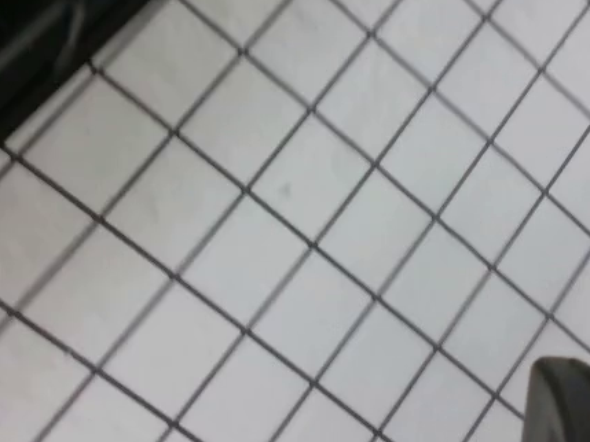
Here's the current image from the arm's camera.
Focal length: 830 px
Q1. How far is the spot at column 414, row 271 from me, looking through this camera?
A1. Close to 38.3 cm.

Q2. Would you say the spot at column 568, row 172 lies more than 82 cm from where the camera is? Yes or no?
A2. No.

Q3. What's the z-distance of the spot at column 341, row 70 from the camera?
A3. Roughly 37.3 cm.

Q4. 20 cm: is the spot at column 234, row 180 farther than that from the camera? Yes or no?
A4. Yes.

Q5. How far does the spot at column 59, row 220 sit from the spot at column 376, row 228?
A5. My estimate is 13.7 cm.

Q6. What's the z-distance of the spot at column 376, row 228 from the camera?
A6. About 37.7 cm.

